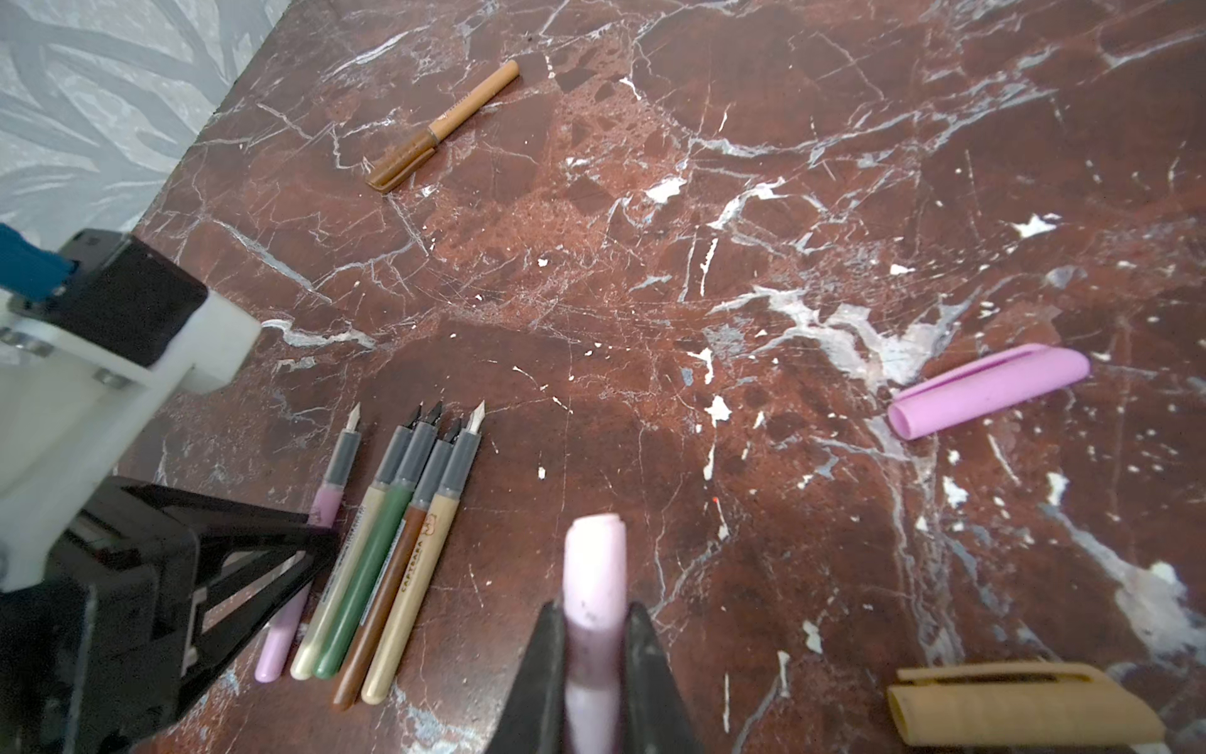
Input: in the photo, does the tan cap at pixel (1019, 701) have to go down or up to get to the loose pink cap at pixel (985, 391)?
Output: Up.
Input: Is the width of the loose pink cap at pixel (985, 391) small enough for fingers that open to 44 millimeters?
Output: Yes.
